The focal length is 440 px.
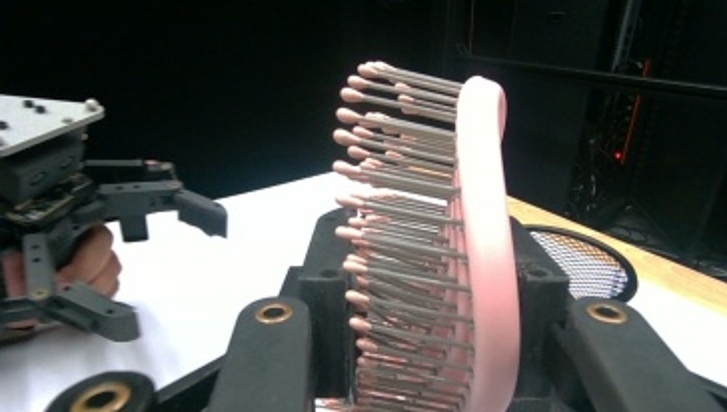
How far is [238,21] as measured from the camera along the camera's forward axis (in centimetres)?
114.2

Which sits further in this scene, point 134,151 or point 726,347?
point 134,151

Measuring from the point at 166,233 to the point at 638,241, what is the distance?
1.819 meters

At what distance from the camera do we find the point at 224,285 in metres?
0.396

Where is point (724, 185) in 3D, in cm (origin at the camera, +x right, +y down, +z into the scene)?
(118.7, -6.9, 138.3)

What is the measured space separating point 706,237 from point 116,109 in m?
1.933

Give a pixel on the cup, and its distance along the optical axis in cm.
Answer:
(580, 265), 27.1 cm

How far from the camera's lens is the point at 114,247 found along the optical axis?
0.456 meters

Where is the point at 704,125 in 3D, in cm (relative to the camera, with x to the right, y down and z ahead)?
(116.4, -27.6, 144.1)

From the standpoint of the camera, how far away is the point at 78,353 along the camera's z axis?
1.043 feet

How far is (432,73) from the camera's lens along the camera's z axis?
148.0 centimetres

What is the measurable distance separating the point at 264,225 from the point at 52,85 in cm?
77.2

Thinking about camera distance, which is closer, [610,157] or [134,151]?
[134,151]

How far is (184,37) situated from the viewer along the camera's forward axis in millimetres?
1079

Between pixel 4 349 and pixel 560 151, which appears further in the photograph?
pixel 560 151

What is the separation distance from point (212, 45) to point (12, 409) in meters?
1.016

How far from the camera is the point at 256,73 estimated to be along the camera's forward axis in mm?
1210

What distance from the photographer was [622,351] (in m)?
0.060
